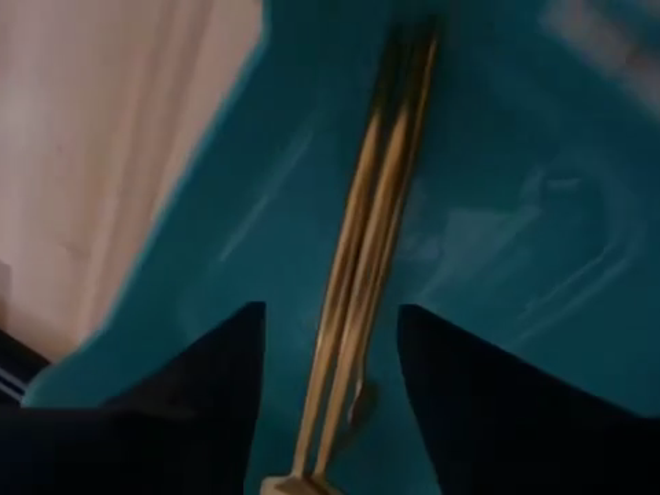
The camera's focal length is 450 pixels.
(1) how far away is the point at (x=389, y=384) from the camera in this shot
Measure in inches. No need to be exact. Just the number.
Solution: 8
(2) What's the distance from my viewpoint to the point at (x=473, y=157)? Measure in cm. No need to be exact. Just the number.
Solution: 15
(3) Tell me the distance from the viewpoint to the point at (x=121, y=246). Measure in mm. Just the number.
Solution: 208
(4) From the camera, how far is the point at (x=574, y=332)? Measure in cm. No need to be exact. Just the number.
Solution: 17
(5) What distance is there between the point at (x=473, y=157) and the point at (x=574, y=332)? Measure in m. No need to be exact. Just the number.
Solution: 0.08
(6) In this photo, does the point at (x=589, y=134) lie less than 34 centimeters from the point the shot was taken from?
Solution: Yes.
